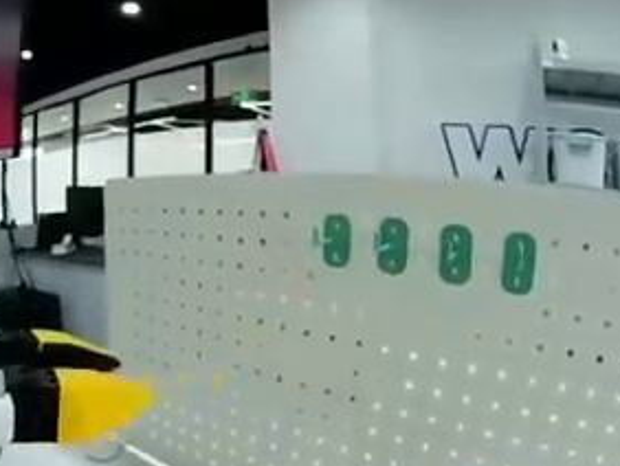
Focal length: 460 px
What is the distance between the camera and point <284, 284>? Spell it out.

Forty-three centimetres.

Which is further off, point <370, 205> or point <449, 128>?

Point <449, 128>.

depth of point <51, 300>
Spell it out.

Two hundred thirty-five centimetres.

